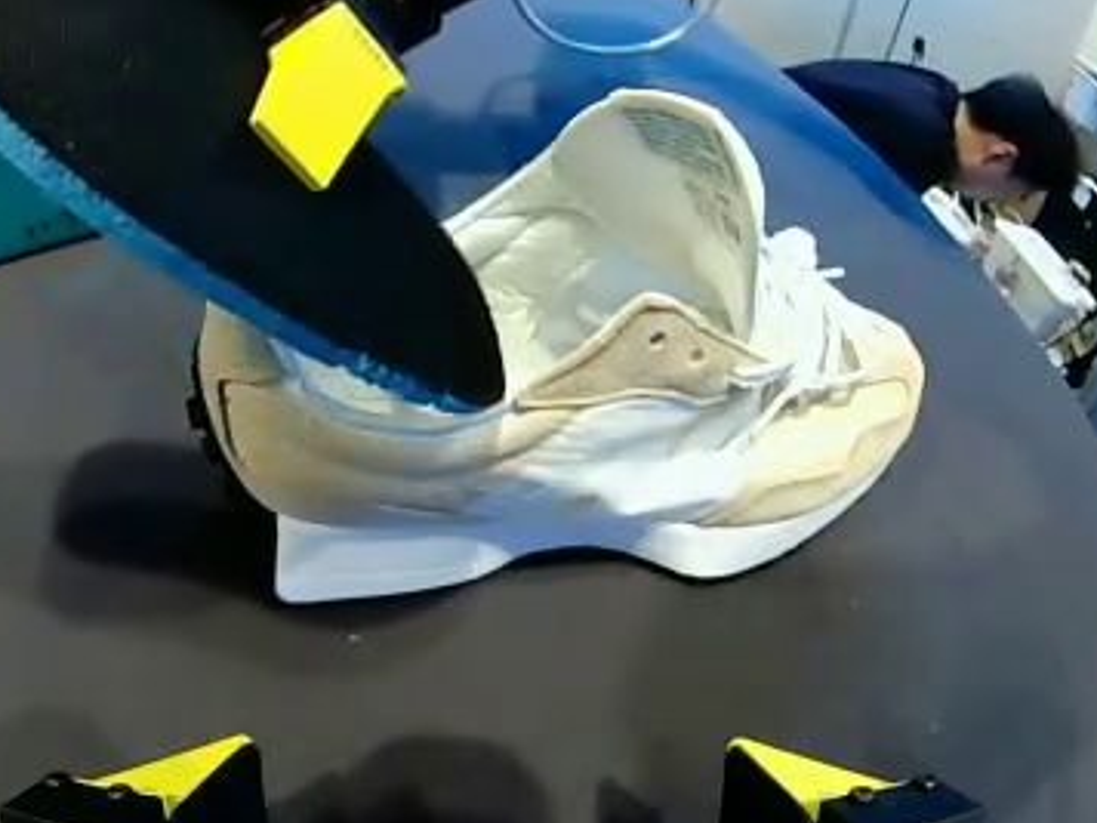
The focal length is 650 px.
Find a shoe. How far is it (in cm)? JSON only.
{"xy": [593, 411], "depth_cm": 17.0}
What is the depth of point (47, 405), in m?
0.27
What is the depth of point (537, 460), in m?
0.18
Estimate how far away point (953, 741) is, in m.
0.20
